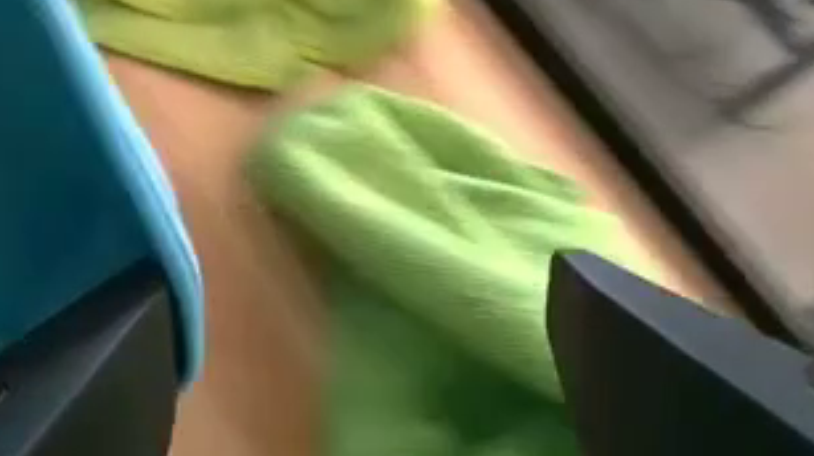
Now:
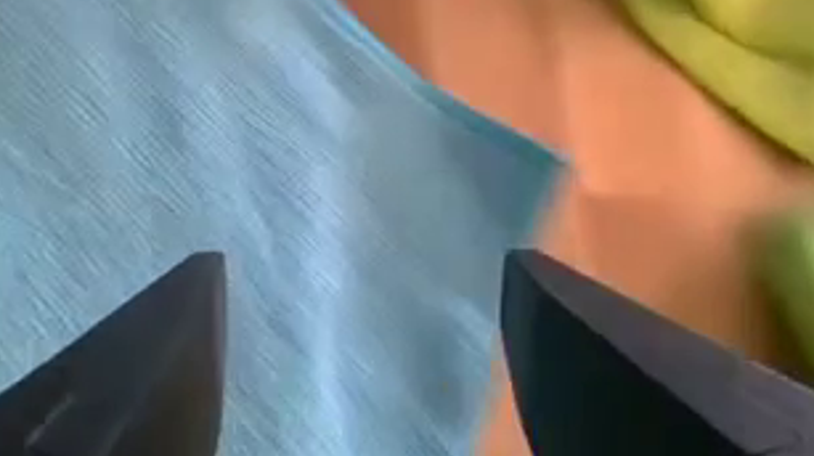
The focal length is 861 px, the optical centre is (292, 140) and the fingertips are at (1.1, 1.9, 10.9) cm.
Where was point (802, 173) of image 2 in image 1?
[262, 100]
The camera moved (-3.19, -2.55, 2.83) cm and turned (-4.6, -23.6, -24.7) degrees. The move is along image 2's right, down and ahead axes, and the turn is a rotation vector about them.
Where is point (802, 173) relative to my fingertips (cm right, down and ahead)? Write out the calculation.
Match in image 1: (262, 100)
Lens distortion: small
With the camera's turn undone = (262, 100) rotated by (4.6, 23.6, 24.7) degrees = (660, 97)
Parallax in x = 660 - 802 = -142 px
Pixels from centre = 660 - 292 = 368 px
Depth = (focal length * move right - pixels from centre * move ahead) / parallax = (861 * (-3.19) - 368 * 2.83) / (-142) = (-2746.59 - 1041.44) / (-142) = -3788.03 / (-142) = 26.7 cm
Right of the camera: about 16.0 cm
Down from the camera: about 1.0 cm
Offset = (right, down, depth) - fingertips = (16.0, 1.0, 26.7) - (1.1, 1.9, 10.9) = (14.9, -0.9, 15.8) cm
Between the fingers? no
